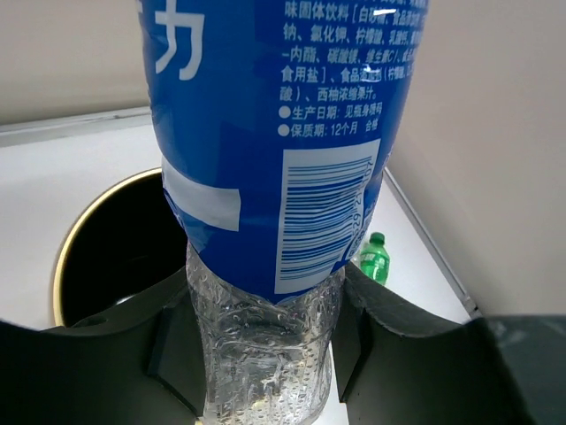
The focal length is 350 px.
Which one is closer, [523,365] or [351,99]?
[523,365]

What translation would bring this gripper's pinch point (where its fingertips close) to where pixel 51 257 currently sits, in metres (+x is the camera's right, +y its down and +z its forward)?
(-0.316, 0.038, 0.322)

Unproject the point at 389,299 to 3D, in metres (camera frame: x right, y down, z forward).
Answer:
(0.026, 0.021, 0.088)

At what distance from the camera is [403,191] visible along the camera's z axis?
910 mm

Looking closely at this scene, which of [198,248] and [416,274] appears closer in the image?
[198,248]

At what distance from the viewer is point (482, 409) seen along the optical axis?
0.04m

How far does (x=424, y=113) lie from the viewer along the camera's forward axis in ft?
2.57

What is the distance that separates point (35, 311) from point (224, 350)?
18.23 inches

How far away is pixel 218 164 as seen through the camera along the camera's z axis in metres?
0.07

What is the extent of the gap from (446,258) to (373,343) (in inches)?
35.92

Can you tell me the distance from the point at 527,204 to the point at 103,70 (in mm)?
822

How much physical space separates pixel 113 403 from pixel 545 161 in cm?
79.3

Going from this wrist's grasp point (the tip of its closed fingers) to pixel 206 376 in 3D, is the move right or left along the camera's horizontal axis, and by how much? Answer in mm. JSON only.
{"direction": "left", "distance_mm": 20}

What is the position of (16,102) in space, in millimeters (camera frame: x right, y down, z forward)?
(-405, -173, 515)

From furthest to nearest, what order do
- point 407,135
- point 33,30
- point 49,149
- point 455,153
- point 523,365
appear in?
1. point 407,135
2. point 455,153
3. point 49,149
4. point 33,30
5. point 523,365

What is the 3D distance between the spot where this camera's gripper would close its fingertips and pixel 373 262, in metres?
0.55

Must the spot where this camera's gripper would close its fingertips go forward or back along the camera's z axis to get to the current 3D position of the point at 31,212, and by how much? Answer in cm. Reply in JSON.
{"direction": "forward", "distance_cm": 33.3}

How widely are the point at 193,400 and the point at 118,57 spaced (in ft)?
1.90

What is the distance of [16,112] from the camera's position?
20.81 inches

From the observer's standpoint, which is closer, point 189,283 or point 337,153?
point 337,153

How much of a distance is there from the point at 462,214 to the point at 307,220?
2.789 feet

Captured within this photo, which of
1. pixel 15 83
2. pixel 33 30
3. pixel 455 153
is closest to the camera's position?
pixel 33 30

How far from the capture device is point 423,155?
2.722 feet

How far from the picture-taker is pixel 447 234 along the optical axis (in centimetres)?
86.5

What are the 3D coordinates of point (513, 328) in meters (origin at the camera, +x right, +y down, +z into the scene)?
(0.022, 0.011, 0.033)

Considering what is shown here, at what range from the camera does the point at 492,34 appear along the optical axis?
0.63 meters

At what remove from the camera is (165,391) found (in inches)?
3.22
